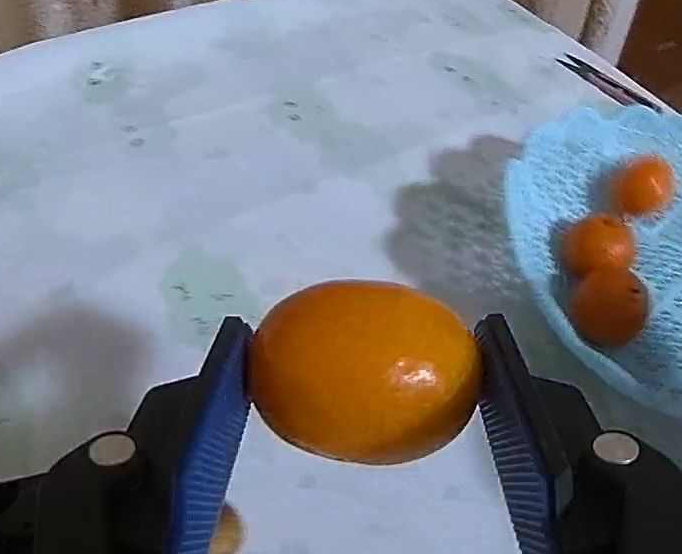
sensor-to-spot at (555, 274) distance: 12 in.
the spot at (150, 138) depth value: 14 in.
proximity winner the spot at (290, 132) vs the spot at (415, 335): The spot at (415, 335).
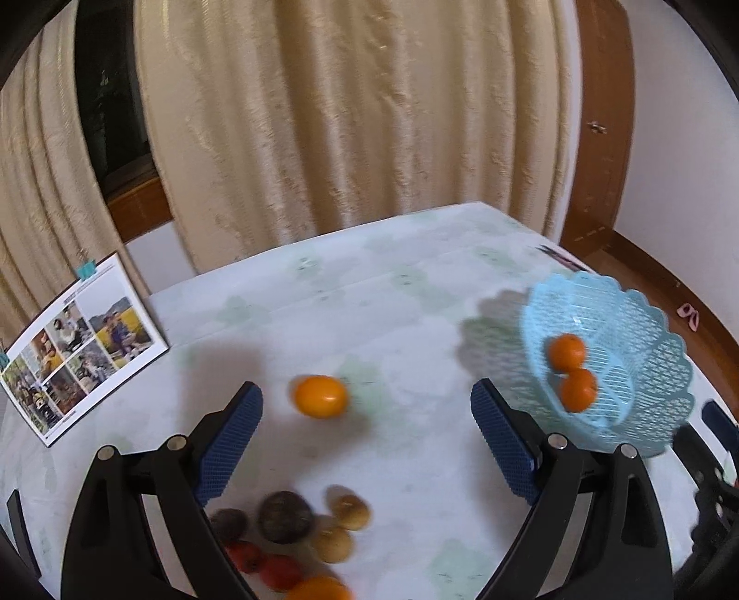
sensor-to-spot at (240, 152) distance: 18 in.
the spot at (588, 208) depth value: 51 in.
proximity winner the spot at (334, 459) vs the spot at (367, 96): The spot at (334, 459).
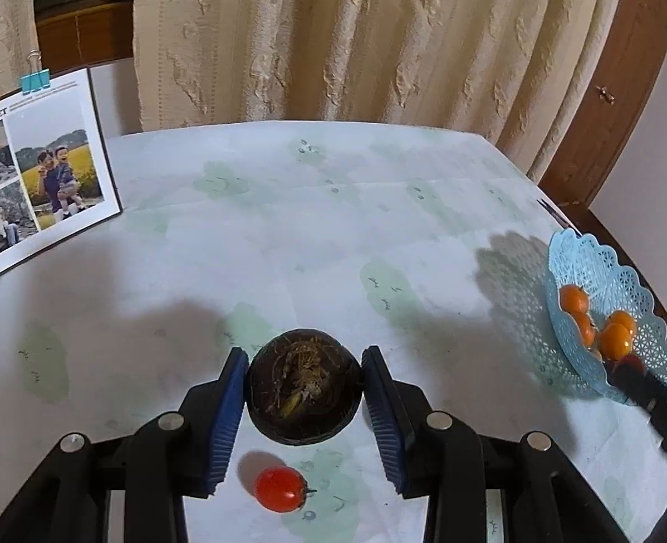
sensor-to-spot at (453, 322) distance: 11 in.
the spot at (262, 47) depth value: 17 in.
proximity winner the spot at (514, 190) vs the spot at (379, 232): The spot at (379, 232).
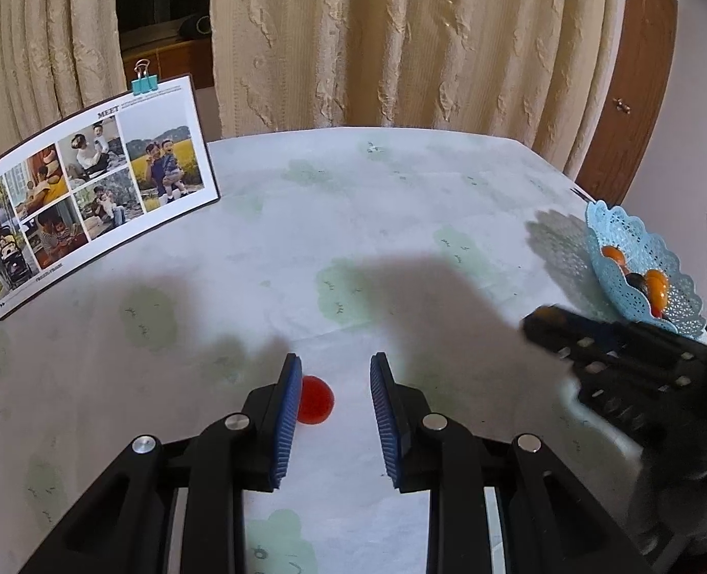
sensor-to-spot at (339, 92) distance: 24 in.
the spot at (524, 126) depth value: 30 in.
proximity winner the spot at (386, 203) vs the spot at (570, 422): The spot at (570, 422).
